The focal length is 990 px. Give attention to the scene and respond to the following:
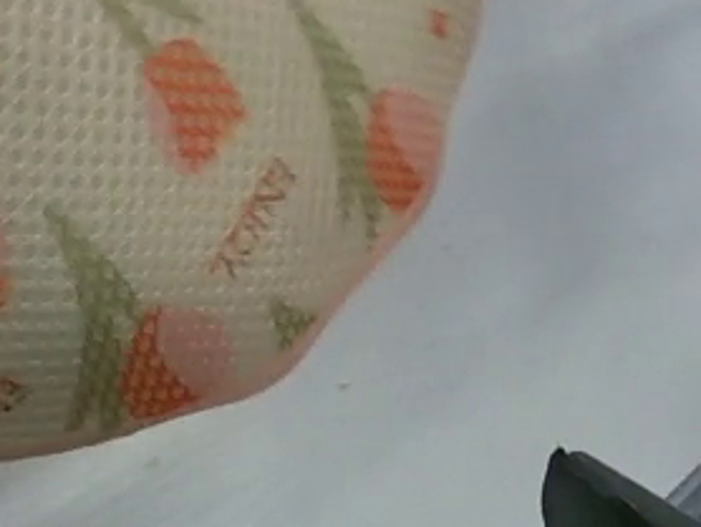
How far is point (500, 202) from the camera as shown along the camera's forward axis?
287 mm

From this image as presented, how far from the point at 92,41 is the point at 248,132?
33mm

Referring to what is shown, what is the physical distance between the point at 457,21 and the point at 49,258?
101mm

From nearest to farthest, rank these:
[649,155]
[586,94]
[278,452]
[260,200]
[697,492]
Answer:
[260,200] < [278,452] < [586,94] < [649,155] < [697,492]

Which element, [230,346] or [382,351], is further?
[382,351]

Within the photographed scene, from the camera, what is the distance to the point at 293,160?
0.17 meters

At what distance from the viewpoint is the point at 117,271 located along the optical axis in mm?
153

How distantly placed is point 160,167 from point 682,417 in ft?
0.86

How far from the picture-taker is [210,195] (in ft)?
0.54

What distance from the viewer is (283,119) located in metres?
0.17

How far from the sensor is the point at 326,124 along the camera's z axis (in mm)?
180

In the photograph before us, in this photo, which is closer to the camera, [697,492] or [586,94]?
[586,94]

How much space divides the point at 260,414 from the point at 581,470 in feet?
0.38

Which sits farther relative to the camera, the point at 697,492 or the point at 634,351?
the point at 697,492

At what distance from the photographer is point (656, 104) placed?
1.092 feet

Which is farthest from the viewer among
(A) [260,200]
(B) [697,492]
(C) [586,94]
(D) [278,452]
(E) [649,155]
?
(B) [697,492]

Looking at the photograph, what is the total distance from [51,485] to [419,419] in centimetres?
10.7

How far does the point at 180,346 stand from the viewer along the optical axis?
0.17 metres

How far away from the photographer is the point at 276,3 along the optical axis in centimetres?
16.8

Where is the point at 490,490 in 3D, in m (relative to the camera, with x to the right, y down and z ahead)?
(0.042, 0.068, 0.294)

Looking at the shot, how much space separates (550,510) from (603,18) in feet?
0.68

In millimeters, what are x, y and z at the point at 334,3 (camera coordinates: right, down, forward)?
(-3, -46, 177)

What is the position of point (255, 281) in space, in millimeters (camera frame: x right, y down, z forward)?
(-17, 3, 174)
